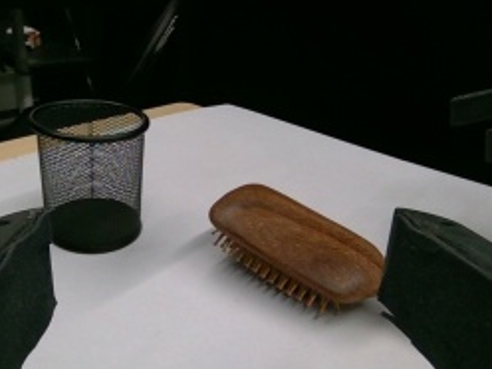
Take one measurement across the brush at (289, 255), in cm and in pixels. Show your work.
Actual size ≈ 6.7 cm
Endpoints: (273, 286), (314, 211)
Apparent size = √((314 − 273)² + (286 − 211)²) = 85 px
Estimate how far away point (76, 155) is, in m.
0.300
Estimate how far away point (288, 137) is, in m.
0.624
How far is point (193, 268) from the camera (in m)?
0.342
